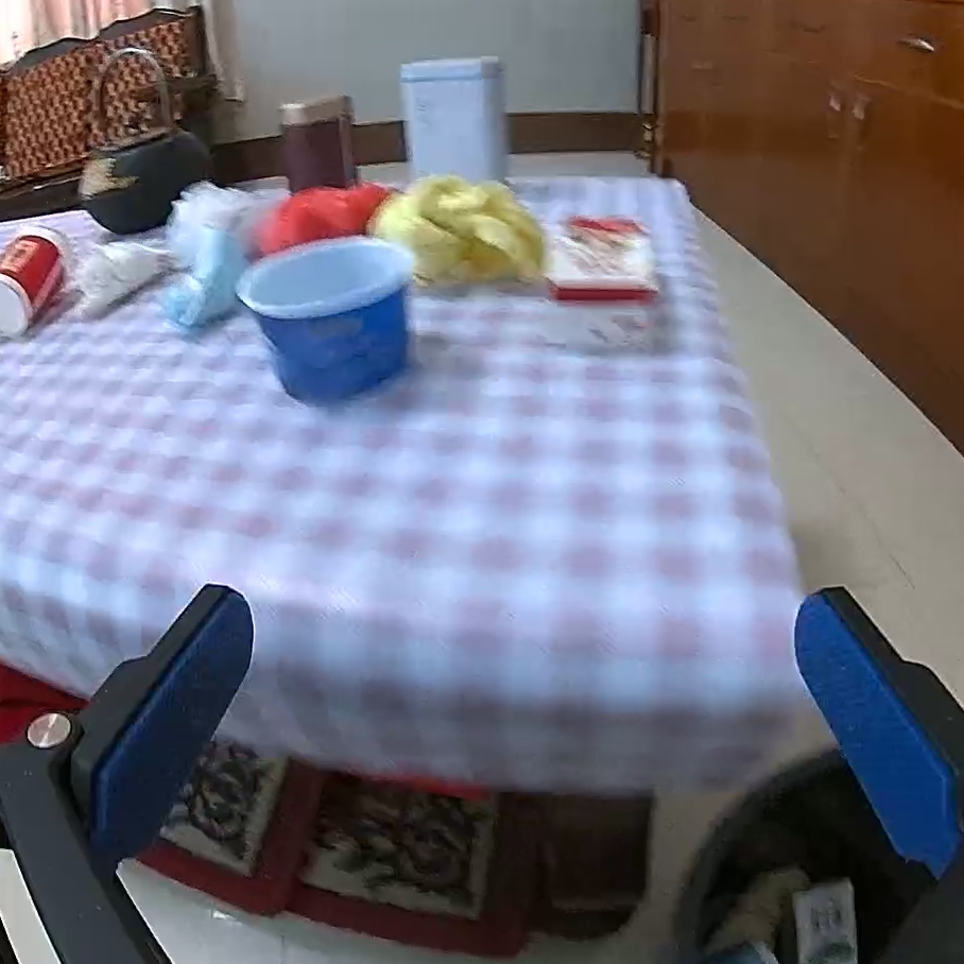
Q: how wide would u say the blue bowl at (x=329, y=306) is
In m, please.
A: 0.066
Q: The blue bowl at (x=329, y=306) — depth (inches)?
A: 10.2
